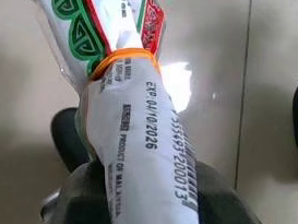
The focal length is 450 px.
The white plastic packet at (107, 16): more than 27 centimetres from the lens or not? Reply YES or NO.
NO
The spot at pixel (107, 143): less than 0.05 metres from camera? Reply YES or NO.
NO
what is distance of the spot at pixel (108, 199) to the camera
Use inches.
2.7 inches
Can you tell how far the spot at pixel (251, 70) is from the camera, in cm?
64.7 centimetres
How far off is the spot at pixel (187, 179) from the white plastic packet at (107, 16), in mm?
63 millimetres
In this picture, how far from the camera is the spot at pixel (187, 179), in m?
0.070 metres
